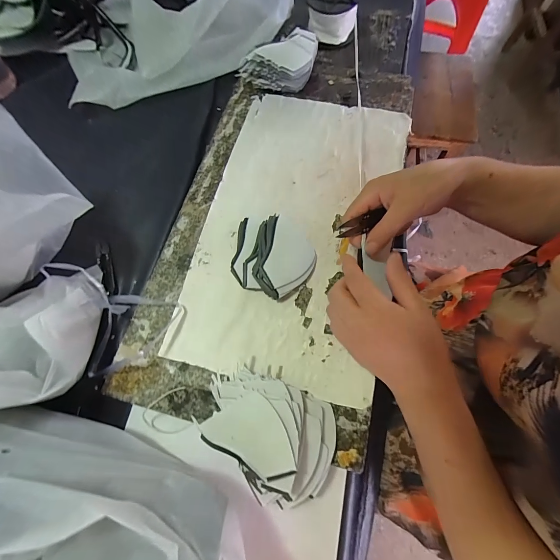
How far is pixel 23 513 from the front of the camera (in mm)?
187

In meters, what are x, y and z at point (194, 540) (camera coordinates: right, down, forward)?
(-0.064, 0.195, 0.207)

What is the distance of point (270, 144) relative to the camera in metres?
0.42

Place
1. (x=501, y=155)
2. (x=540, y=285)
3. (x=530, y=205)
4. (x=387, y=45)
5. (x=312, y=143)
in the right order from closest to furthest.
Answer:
(x=540, y=285), (x=530, y=205), (x=312, y=143), (x=387, y=45), (x=501, y=155)

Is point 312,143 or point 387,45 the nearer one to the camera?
point 312,143

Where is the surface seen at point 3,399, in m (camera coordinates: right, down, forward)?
(-0.234, 0.101, 0.234)

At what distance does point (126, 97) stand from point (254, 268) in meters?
0.40

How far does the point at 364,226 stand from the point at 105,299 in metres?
0.34

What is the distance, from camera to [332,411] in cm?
29.3

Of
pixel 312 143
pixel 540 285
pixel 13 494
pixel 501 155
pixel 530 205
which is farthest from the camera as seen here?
pixel 501 155

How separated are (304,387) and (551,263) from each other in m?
0.27

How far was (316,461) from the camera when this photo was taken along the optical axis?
0.27 meters

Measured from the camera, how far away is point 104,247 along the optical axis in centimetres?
40.2

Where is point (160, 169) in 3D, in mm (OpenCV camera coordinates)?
(-196, -181, 453)

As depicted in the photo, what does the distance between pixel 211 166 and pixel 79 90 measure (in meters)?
0.28

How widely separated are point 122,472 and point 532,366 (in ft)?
1.15

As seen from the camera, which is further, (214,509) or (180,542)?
(214,509)

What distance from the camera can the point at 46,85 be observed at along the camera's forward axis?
0.51m

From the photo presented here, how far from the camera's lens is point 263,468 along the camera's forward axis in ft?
0.80

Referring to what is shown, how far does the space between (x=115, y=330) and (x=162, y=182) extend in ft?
0.78

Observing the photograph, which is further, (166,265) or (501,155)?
(501,155)

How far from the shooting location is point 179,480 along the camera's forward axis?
0.24 m

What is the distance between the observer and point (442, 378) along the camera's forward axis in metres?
0.23
